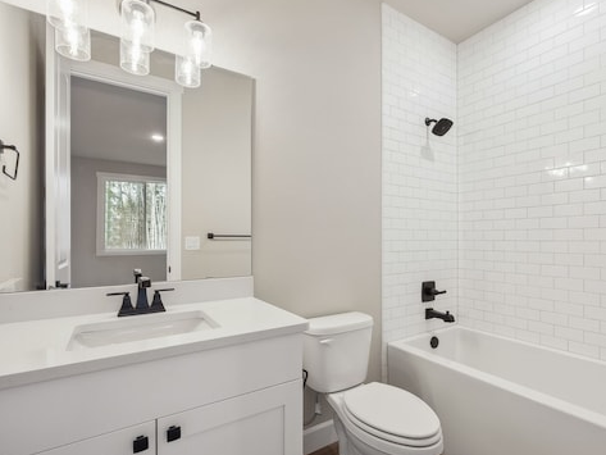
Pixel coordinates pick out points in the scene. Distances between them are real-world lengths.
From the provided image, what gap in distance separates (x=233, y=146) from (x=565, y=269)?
6.69 ft

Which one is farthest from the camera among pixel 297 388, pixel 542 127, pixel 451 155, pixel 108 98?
pixel 451 155

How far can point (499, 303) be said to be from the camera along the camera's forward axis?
222 cm

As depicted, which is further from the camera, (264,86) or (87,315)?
(264,86)

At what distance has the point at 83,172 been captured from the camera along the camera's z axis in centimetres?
137

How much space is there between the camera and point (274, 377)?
3.64ft

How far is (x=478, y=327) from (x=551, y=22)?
6.82 feet

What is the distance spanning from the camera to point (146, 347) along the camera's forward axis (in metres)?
0.90

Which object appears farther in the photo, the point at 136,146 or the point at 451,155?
the point at 451,155

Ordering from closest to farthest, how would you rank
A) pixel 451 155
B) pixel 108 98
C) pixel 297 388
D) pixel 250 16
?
pixel 297 388 → pixel 108 98 → pixel 250 16 → pixel 451 155

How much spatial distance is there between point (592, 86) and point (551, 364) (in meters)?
1.65

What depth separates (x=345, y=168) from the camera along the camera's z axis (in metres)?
1.99

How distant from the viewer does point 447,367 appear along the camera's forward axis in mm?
1731

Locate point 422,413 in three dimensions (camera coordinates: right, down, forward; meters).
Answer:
(0.51, 0.79, 1.34)

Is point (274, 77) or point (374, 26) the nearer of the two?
point (274, 77)

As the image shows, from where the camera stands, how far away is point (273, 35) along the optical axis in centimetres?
177

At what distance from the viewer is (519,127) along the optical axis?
2141 millimetres

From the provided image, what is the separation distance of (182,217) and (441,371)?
1575 mm

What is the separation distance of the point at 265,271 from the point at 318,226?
40 centimetres

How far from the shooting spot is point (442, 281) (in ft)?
7.84

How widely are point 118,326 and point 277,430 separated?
0.69 m

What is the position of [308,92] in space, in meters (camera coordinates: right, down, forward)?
(0.04, -0.75, 1.88)

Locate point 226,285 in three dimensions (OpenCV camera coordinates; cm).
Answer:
(-36, 28, 160)
